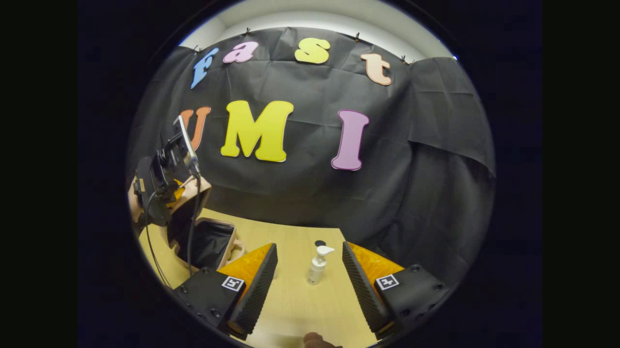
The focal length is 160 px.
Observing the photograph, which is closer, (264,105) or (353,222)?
(264,105)

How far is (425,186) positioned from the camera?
0.75 meters

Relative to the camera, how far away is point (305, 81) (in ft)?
2.08

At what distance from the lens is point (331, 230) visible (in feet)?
2.88

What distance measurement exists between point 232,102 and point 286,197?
650 mm

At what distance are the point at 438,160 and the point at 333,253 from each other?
81.4cm

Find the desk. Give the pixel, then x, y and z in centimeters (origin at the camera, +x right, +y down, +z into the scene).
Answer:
(301, 300), at (-2.3, 41.6, 39.4)

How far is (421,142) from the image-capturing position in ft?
2.41

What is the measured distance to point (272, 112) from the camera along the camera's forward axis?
2.209 feet

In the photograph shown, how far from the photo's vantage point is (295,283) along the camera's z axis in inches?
18.53

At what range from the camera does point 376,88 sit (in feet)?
2.17

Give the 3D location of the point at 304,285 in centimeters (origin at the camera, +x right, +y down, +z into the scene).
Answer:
(-1.3, 39.4, 46.5)

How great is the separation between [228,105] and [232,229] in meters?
0.70

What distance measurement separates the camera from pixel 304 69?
60.7 centimetres

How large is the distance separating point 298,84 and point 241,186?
66.8 cm

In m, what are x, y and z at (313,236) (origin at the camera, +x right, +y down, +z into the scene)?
(0.027, 0.284, 0.794)
